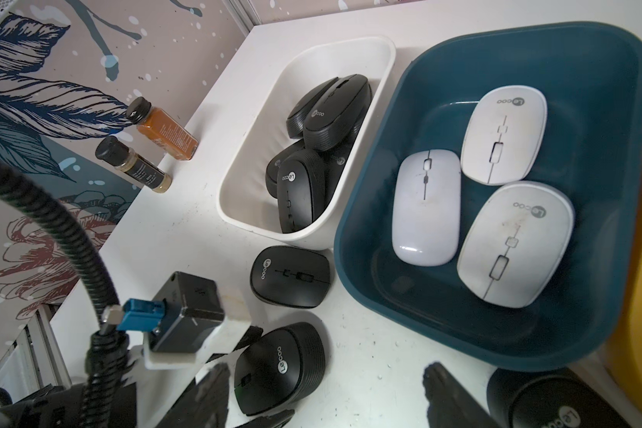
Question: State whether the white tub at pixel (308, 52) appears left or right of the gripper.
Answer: left

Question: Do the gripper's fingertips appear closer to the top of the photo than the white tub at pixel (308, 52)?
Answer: no

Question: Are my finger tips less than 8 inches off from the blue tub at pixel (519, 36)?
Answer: no

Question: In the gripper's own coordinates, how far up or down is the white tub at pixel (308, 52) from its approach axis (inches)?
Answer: up 5.1 inches

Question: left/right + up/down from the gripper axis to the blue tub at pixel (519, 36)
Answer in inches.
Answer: right 6.2 inches, up 4.9 inches

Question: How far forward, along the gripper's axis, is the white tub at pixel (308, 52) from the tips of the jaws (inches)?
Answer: 13.6 inches

